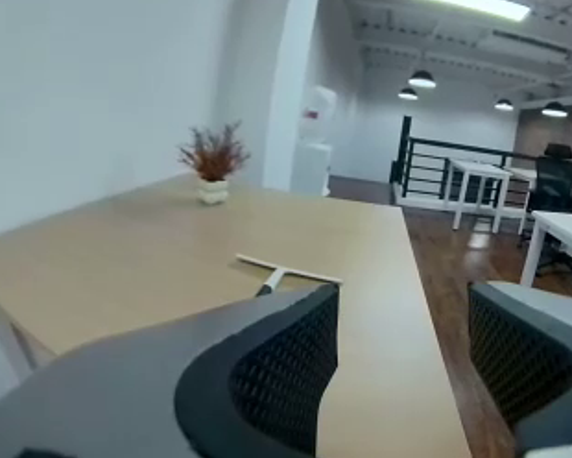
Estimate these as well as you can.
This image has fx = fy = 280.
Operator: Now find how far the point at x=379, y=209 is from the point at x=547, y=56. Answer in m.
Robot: approx. 4.50 m
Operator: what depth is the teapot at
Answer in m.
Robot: I don't see a teapot.
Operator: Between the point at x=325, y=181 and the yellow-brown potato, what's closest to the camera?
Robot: I can't tell, because I don't see any yellow-brown potato.
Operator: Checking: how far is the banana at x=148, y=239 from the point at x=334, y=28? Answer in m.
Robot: There isn't a banana in this view.
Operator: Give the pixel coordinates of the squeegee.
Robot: x=275, y=270
